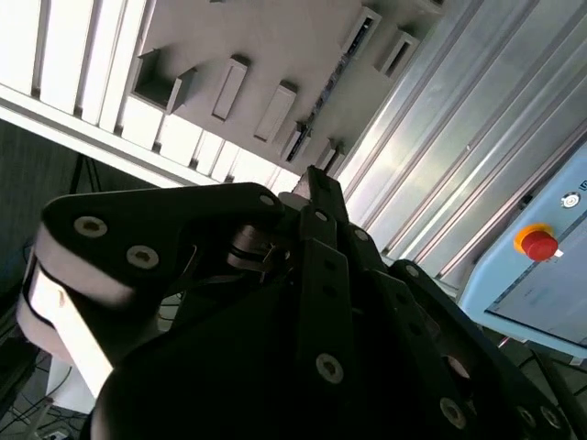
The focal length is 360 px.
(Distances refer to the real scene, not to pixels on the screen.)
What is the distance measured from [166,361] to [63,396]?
2425 mm

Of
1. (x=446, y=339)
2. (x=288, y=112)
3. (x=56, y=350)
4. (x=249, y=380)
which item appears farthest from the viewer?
(x=288, y=112)

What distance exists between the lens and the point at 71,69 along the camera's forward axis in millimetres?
330

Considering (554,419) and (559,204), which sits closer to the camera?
(554,419)

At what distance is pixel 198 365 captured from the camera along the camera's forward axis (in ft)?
0.206

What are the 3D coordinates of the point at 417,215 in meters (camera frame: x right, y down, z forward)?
(0.138, -0.001, 0.399)

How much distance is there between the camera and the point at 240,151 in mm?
368

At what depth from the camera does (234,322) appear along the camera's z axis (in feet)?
0.247

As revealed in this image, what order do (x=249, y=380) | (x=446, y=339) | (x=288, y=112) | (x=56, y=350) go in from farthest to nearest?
(x=288, y=112) → (x=446, y=339) → (x=56, y=350) → (x=249, y=380)

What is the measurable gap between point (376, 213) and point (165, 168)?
9.10 inches

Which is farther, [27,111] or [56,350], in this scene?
[27,111]

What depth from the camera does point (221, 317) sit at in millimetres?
75

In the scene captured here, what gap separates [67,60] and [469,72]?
0.360m

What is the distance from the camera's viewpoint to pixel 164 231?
8.5 cm

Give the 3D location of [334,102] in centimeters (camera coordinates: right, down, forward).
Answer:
(3.8, -10.4, 32.9)

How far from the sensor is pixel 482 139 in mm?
349

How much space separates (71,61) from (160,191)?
0.312m

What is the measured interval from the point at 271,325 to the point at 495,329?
462 mm

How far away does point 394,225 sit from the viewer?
407mm

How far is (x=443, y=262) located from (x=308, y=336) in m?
0.402

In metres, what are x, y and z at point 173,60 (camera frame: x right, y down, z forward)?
(-0.104, -0.138, 0.316)

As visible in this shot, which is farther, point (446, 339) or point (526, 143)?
point (526, 143)

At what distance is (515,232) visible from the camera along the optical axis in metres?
0.364
